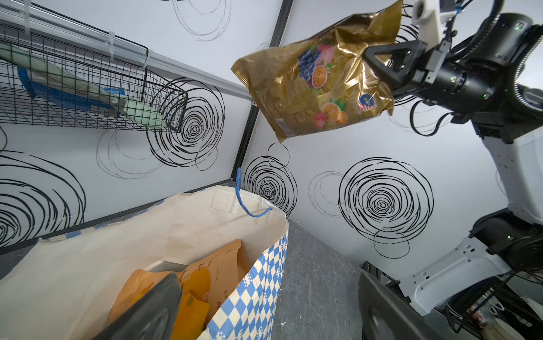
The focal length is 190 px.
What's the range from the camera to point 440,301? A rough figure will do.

Around 45 centimeters.

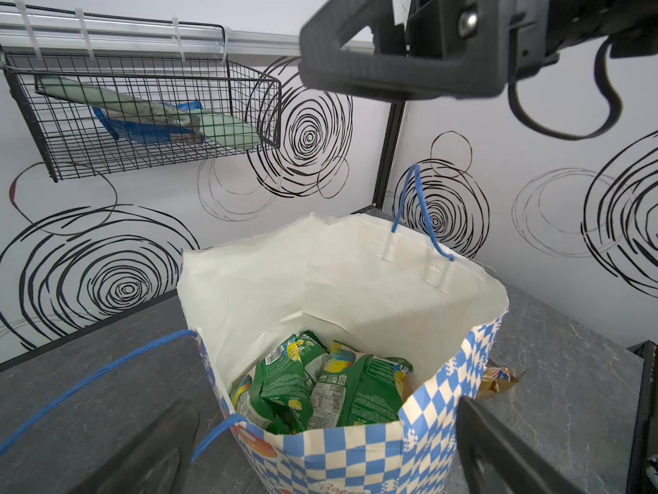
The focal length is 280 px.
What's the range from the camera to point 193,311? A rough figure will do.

Around 28 centimeters.

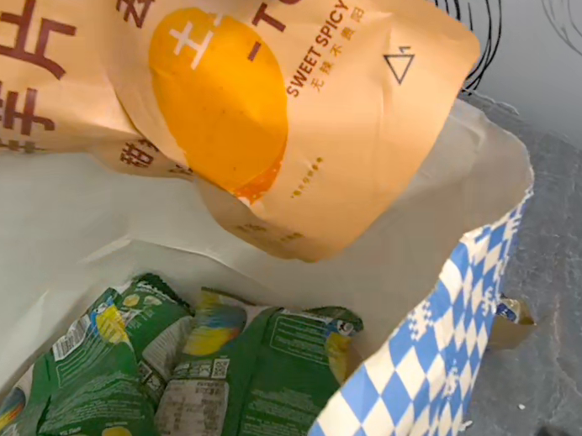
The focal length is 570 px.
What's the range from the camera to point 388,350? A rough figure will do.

Around 19 centimeters.

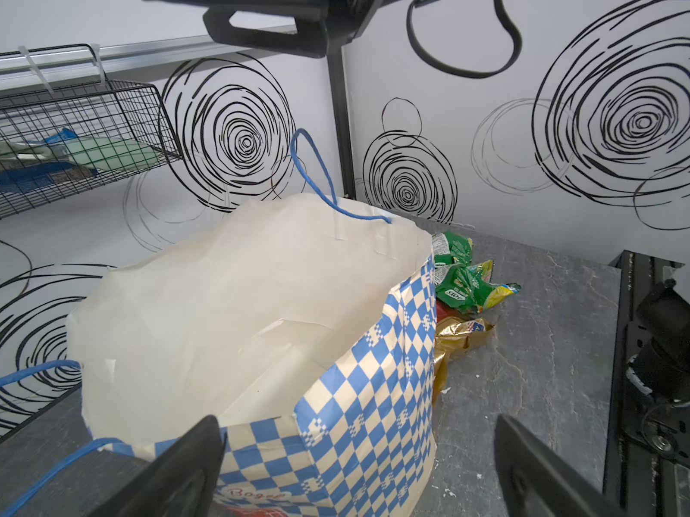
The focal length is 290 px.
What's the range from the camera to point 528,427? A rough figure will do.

Around 36 centimeters.

